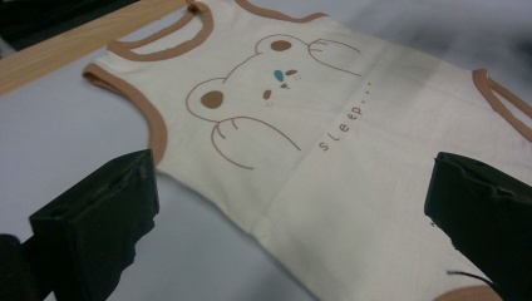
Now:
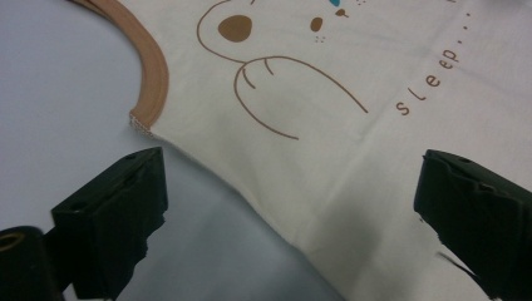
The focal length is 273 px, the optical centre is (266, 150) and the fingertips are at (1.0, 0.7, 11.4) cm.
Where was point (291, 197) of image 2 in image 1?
[248, 205]
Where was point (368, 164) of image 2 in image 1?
[298, 183]
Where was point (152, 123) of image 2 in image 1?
[157, 163]
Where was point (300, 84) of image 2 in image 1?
[255, 134]
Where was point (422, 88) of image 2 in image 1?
[337, 132]
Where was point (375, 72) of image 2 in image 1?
[306, 123]
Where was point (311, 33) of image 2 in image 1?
[263, 100]
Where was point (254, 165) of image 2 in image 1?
[224, 186]
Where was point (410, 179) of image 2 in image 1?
[327, 192]
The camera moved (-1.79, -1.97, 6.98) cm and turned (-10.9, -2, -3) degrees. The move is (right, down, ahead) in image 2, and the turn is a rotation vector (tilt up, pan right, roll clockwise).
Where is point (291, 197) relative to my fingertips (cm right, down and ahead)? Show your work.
Same point in image 1: (248, 205)
Lens distortion: small
With the camera's turn undone = (248, 205) rotated by (10.9, 2, 3) degrees = (256, 152)
Parallax in y = 152 - 197 = -45 px
Pixels from centre = 152 - 150 = 2 px
Depth = (focal length * move down - pixels from centre * move ahead) / parallax = (273 * (-1.97) - 2 * 6.98) / (-45) = (-537.81 - 13.96) / (-45) = -551.77 / (-45) = 12.3 cm
Right of the camera = (x - centre x) * depth / focal length = (291 - 266) * 12.3 / 273 = 1.1 cm
Down from the camera = (y - centre y) * depth / focal length = (197 - 150) * 12.3 / 273 = 2.1 cm
From the fingertips = (right, down, depth) - fingertips = (1.1, 2.1, 12.3) - (1.0, 0.7, 11.4) = (0.1, 1.4, 0.9) cm
Between the fingers? maybe
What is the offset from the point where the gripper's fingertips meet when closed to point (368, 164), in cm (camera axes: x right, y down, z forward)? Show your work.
Same point in image 1: (298, 183)
Lens distortion: small
With the camera's turn undone = (298, 183) rotated by (10.9, 2, 3) degrees = (307, 133)
Parallax in x = 307 - 368 = -61 px
Pixels from centre = 307 - 266 = 41 px
Depth = (focal length * move right - pixels from centre * move ahead) / parallax = (273 * (-1.79) - 41 * 6.98) / (-61) = (-488.67 - 286.18) / (-61) = -774.85 / (-61) = 12.7 cm
Right of the camera = (x - centre x) * depth / focal length = (368 - 266) * 12.7 / 273 = 4.7 cm
Down from the camera = (y - centre y) * depth / focal length = (164 - 150) * 12.7 / 273 = 0.7 cm
From the fingertips = (right, down, depth) - fingertips = (4.7, 0.7, 12.7) - (1.0, 0.7, 11.4) = (3.7, 0.0, 1.3) cm
Between the fingers? maybe
